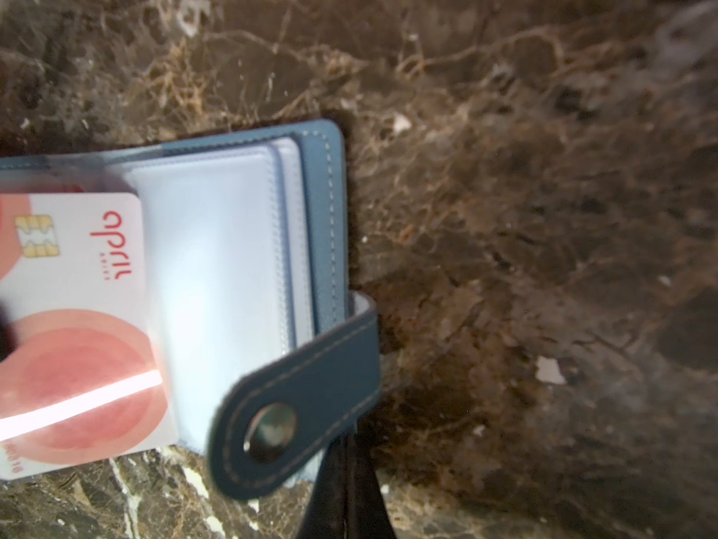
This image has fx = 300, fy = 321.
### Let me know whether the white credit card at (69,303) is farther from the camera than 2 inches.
yes

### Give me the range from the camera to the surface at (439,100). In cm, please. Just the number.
7.3

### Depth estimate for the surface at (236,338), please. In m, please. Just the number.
0.087

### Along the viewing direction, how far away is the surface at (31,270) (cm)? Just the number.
8.2

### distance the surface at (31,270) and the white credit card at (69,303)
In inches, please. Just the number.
0.5

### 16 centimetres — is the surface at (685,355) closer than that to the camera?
yes

